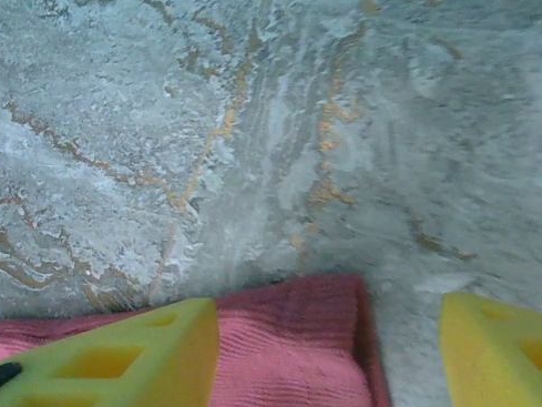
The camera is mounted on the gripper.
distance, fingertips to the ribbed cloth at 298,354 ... 1.5cm
